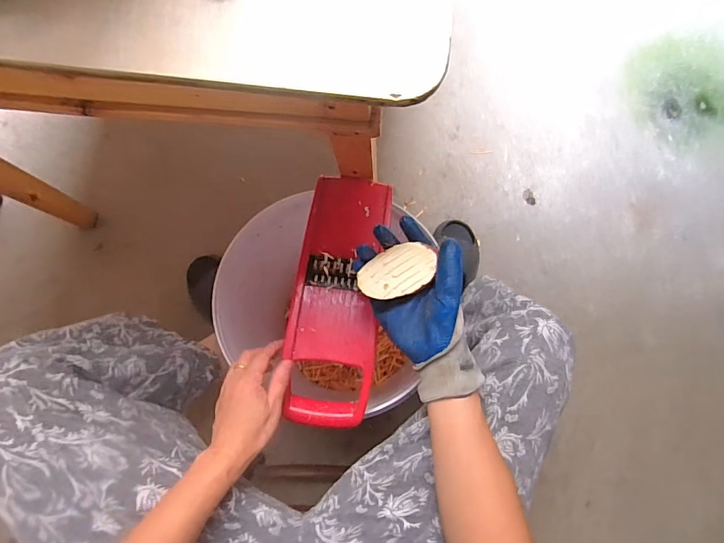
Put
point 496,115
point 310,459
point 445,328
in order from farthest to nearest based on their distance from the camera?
point 496,115 → point 310,459 → point 445,328

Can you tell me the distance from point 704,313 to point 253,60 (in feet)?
3.26

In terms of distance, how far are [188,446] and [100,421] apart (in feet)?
0.31

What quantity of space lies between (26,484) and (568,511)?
2.716ft

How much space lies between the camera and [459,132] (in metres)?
0.94

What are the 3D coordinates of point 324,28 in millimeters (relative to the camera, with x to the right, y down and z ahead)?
(-24, -164, 286)

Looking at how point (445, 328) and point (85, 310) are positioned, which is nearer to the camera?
point (445, 328)

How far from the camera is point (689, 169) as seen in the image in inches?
35.35

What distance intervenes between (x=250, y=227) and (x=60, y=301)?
608mm

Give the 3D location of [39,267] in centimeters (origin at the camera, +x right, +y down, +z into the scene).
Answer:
(-67.1, -0.8, 94.5)

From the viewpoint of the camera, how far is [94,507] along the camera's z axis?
43.6 centimetres

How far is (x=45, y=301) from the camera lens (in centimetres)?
94.1

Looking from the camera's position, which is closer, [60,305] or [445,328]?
[445,328]

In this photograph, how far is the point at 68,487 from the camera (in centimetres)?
43.8

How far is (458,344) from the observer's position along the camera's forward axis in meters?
0.42

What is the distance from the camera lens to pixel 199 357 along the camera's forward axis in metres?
0.71

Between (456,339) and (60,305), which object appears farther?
(60,305)

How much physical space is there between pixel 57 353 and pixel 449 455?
451 mm

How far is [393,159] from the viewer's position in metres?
0.93

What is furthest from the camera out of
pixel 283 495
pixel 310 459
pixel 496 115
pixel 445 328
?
pixel 496 115

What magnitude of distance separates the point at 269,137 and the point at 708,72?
1027 mm

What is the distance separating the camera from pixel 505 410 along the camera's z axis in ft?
1.40

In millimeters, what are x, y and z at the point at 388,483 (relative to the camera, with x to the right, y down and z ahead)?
(30, 228, 450)
